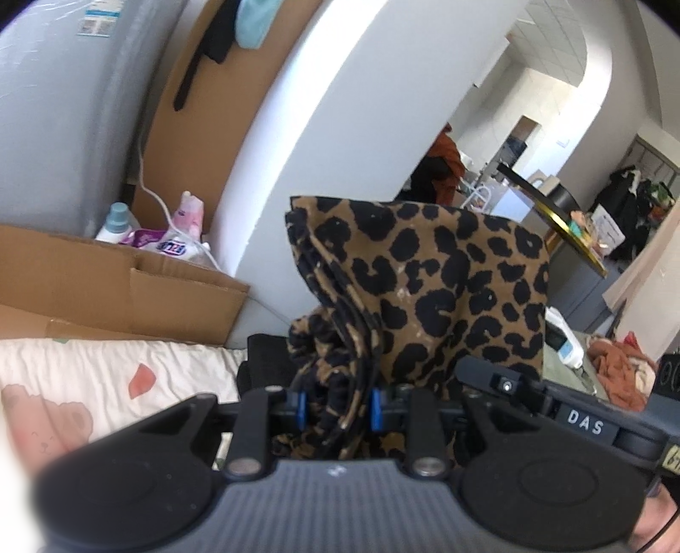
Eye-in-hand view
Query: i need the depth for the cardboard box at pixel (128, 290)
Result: about 22.3 inches
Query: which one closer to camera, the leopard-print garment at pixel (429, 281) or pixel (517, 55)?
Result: the leopard-print garment at pixel (429, 281)
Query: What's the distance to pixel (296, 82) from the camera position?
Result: about 20.8 inches
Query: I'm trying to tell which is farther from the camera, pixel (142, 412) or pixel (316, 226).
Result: pixel (142, 412)
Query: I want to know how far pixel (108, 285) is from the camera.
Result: about 21.7 inches
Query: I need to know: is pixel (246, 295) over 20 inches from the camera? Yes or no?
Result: yes
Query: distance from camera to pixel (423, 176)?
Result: about 44.6 inches
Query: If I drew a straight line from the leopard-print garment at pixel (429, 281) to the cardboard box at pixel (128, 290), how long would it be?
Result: about 24.8 inches
